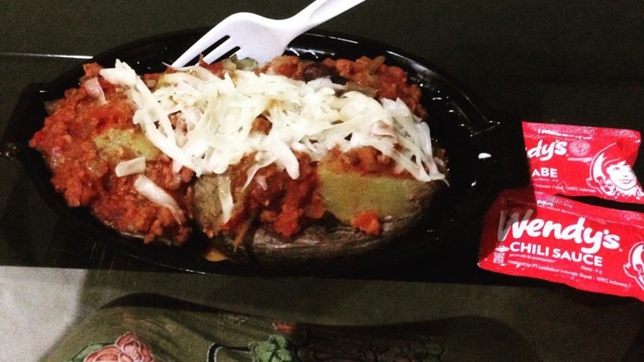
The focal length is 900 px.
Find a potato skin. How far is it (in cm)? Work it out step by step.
Location: (320, 232)
Opposite edges: (211, 240), (429, 217)
Size in pixels = sqrt((429 - 211)**2 + (240 - 217)**2) = 219 px
Real size ~ 7.6 cm
Depth = focal length * real size / size in pixels = 900 * 7.6 / 219 = 31.2 cm
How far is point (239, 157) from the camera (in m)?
0.304
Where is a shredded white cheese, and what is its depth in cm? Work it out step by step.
Location: (286, 112)
Opposite edges: (101, 73), (430, 140)
Size in pixels = sqrt((430 - 101)**2 + (140 - 73)**2) = 336 px
Real size ~ 11.7 cm
Depth = focal length * real size / size in pixels = 900 * 11.7 / 336 = 31.3 cm
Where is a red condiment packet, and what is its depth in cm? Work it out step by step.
Location: (584, 160)
Opposite edges: (525, 146), (634, 173)
Size in pixels = sqrt((634 - 525)**2 + (173 - 146)**2) = 112 px
Real size ~ 4.6 cm
Depth = focal length * real size / size in pixels = 900 * 4.6 / 112 = 37.0 cm
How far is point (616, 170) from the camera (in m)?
0.364
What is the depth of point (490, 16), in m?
0.419
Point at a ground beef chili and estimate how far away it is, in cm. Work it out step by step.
Location: (251, 202)
Opposite edges: (49, 165), (423, 116)
Size in pixels = sqrt((423 - 49)**2 + (165 - 116)**2) = 377 px
Real size ~ 13.1 cm
Depth = focal length * real size / size in pixels = 900 * 13.1 / 377 = 31.3 cm
